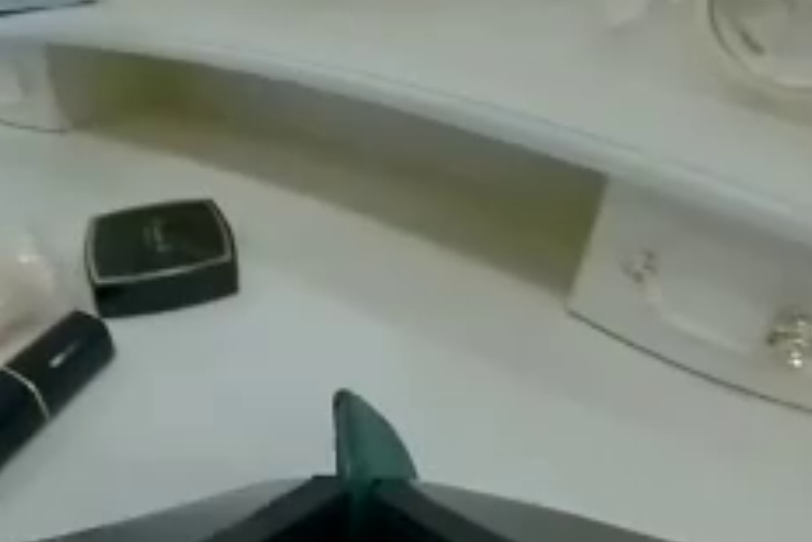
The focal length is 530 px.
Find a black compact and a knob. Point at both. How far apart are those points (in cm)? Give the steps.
Black compact: pixel (162, 253), depth ≈ 22.5 cm
Knob: pixel (792, 337), depth ≈ 17.3 cm
Gap in the image plane ≈ 25.9 cm
Depth gap = 22.5 - 17.3 = 5.2 cm
Straight-line distance = √(gap in the image plane² + depth gap²) = √(25.9² + 5.2²) = 26.4 cm
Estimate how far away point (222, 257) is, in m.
0.227
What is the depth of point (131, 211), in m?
0.255
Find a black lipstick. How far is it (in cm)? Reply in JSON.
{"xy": [15, 400], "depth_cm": 15.0}
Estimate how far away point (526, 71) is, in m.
0.286
